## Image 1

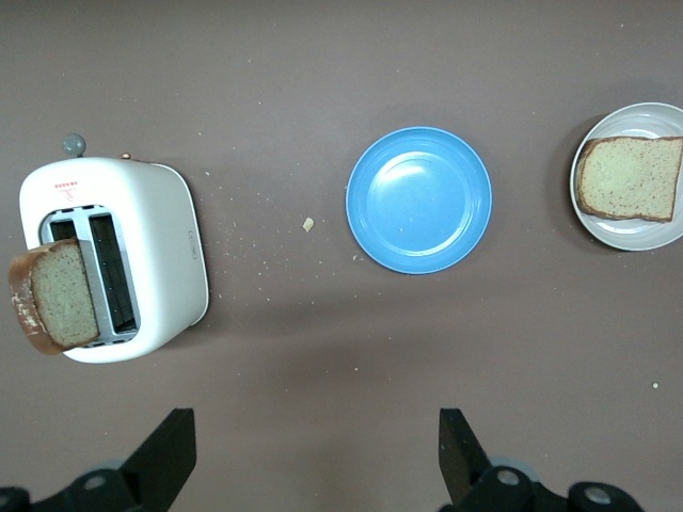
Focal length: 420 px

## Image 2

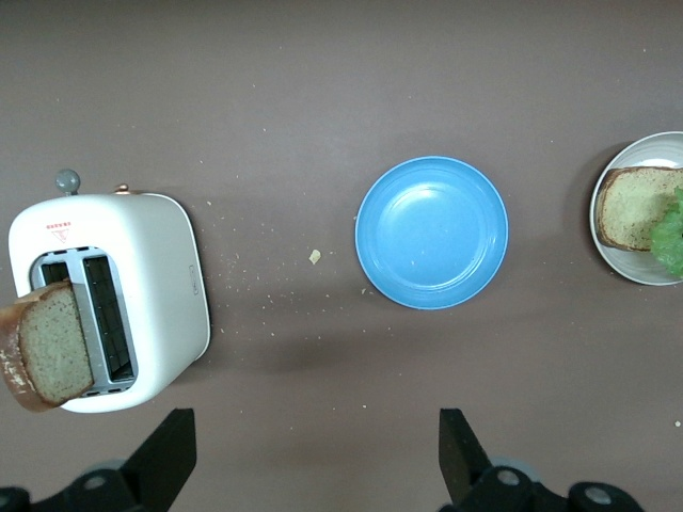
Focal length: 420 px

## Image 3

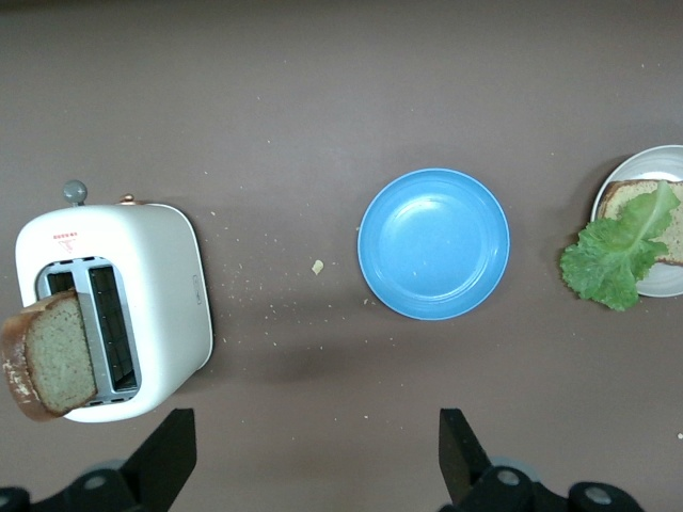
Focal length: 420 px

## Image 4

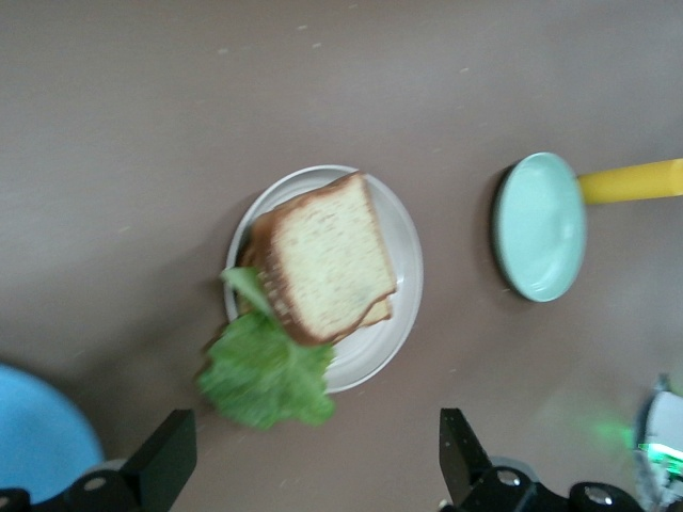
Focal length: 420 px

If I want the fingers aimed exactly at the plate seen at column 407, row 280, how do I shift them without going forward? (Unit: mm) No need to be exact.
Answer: It needs 73 mm to the right and 20 mm up.
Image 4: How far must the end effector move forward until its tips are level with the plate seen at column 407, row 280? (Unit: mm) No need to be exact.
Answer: 260 mm from the fingertips.
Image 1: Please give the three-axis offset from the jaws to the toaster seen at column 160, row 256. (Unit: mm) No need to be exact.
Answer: Should be 193 mm to the left, 41 mm up and 292 mm forward.
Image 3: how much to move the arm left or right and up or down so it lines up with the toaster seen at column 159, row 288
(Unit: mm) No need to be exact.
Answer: 181 mm to the left and 11 mm up.
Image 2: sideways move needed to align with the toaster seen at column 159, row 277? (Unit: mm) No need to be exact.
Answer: I'd say 184 mm to the left.
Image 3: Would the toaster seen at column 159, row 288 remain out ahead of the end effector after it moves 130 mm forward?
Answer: yes
